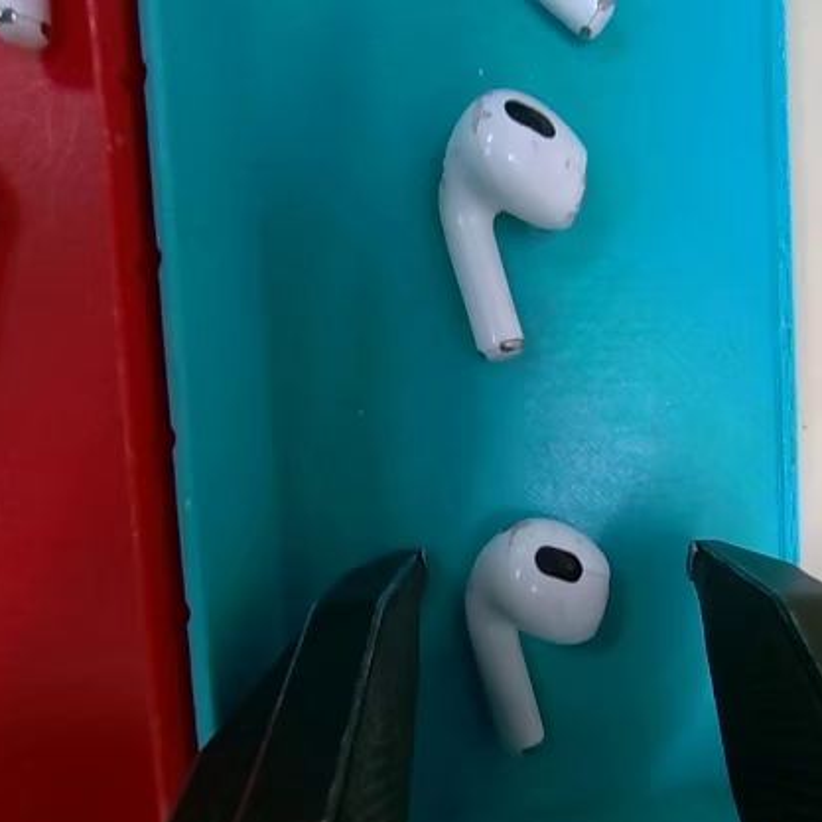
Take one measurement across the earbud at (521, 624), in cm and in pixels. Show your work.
Actual size ≈ 2.4 cm
Edges: (487, 694), (569, 527)
Apparent size = √((569 - 487)² + (694 - 527)²) = 186 px
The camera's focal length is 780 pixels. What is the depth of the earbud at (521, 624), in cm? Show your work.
Distance from the camera = focal length · actual size / apparent size = 780 · 2.4 / 186 = 10.1 cm
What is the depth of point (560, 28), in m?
0.11
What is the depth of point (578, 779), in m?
0.10
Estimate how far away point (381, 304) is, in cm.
9.7
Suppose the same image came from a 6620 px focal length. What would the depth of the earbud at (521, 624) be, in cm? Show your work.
Distance from the camera = focal length · actual size / apparent size = 6620 · 2.4 / 186 = 85.4 cm
